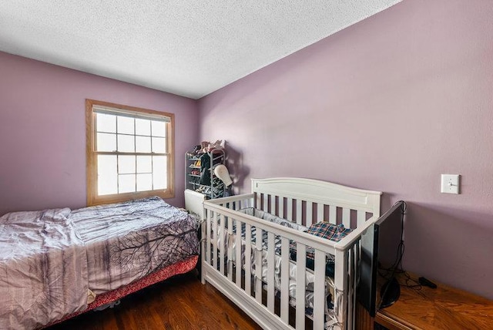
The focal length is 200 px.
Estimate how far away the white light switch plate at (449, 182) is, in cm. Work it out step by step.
Endpoints: (450, 174), (450, 193)
Physical size ≈ 12.0 cm
Size in pixels = 193 - 174 = 19 px
Distance = focal length · physical size / size in pixels = 200 · 12.0 / 19 = 126.3 cm
